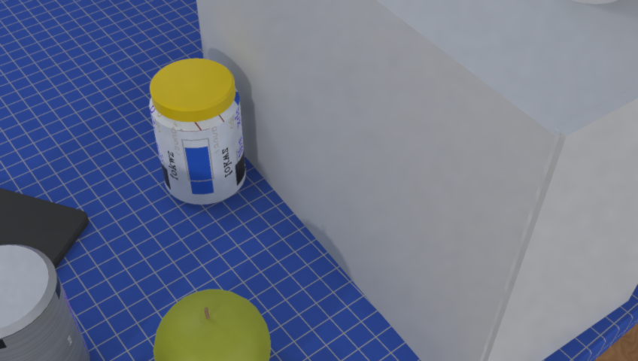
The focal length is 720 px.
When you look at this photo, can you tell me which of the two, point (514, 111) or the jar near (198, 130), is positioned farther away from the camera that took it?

The jar near (198, 130).

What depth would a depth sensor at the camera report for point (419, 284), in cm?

49.4 cm.

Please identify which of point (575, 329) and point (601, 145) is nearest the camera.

Point (601, 145).

